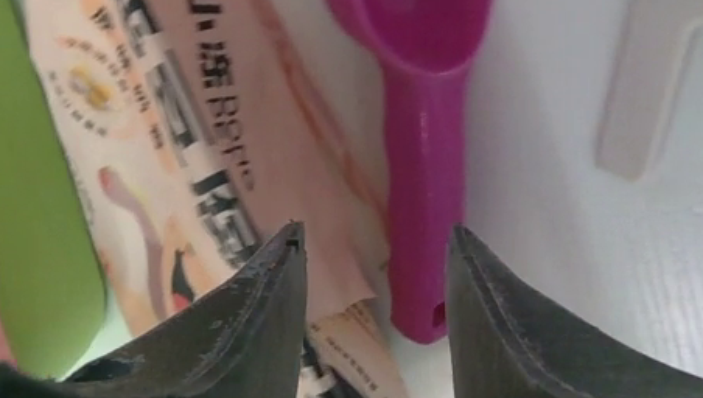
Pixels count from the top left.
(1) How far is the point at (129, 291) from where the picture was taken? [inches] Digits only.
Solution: 11.1
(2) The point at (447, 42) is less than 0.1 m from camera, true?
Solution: no
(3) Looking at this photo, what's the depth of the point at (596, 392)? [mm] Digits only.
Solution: 64
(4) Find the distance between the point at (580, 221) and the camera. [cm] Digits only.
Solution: 23.4
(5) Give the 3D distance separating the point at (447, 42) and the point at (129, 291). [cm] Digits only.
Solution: 16.5
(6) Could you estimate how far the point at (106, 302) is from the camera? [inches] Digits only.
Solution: 15.2
